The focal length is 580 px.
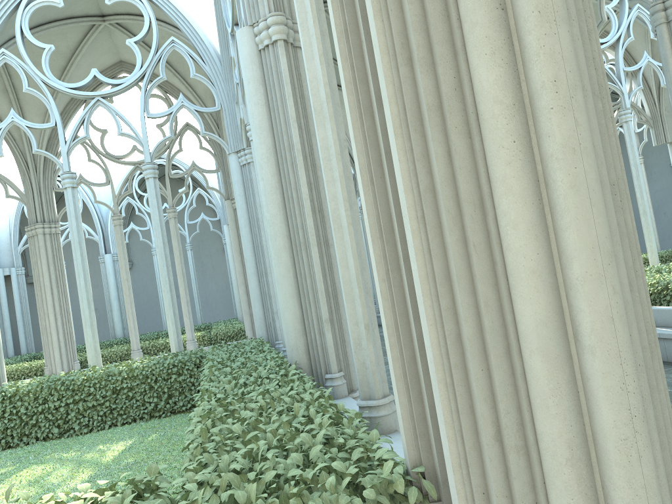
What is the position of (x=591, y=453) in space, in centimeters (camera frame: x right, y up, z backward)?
(63, -49, -143)

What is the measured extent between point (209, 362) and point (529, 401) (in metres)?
5.37

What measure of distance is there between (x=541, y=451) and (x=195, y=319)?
25933 mm

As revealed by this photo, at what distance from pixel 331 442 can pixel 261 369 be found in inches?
95.0

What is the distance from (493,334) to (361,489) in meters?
0.96

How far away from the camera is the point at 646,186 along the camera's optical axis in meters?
18.8

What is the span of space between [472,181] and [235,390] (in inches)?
137

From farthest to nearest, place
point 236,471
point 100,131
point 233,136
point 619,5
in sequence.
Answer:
1. point 100,131
2. point 619,5
3. point 233,136
4. point 236,471

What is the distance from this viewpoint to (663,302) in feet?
25.9

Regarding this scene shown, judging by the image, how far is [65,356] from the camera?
13306 mm

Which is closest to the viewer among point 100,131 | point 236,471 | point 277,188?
point 236,471

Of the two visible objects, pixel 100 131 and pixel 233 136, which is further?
pixel 100 131

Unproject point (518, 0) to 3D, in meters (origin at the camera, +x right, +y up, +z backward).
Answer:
(0.45, 0.63, -1.45)

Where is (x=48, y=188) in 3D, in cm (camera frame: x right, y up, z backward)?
(-677, 151, -1370)

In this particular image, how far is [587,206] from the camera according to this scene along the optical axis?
1.39 metres

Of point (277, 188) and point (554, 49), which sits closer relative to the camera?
point (554, 49)

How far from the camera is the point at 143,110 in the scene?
968cm

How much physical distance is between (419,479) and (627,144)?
11.5 m

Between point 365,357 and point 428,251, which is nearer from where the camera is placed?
point 428,251

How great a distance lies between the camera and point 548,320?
144cm

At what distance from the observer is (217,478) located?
2238 millimetres

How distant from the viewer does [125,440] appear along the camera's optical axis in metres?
7.33

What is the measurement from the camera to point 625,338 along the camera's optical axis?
138 centimetres
